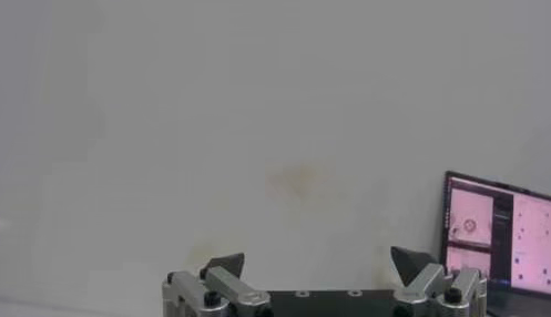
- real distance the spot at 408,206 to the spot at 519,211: 27.0 centimeters
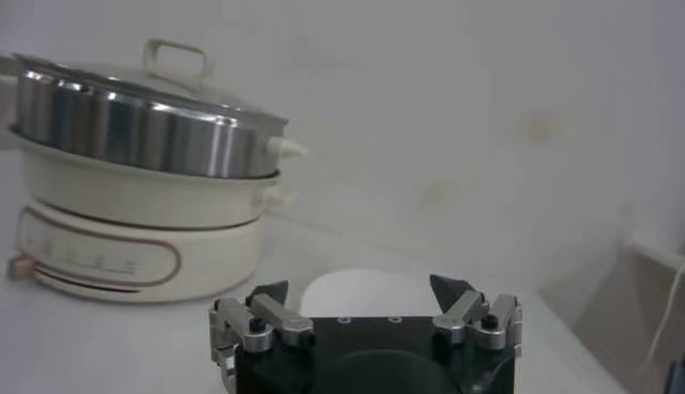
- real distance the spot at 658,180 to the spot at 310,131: 67.9 centimeters
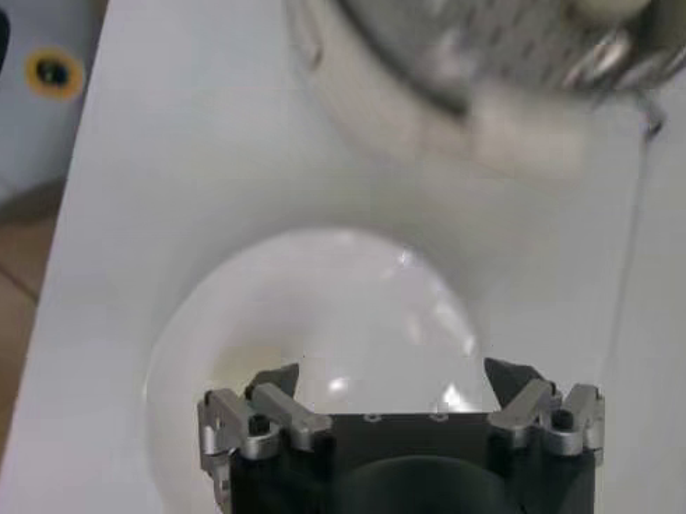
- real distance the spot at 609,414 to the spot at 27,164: 102.4 centimeters
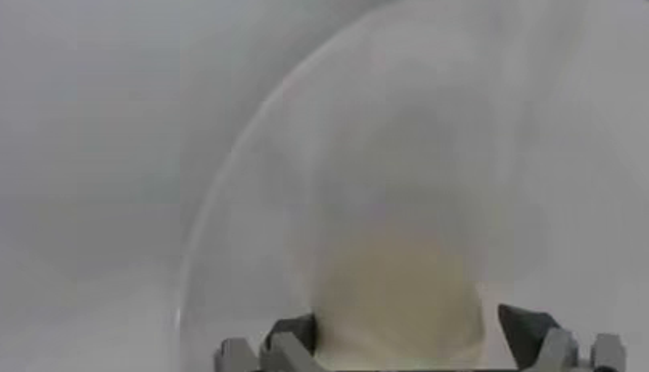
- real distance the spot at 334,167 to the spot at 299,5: 7.4 centimeters
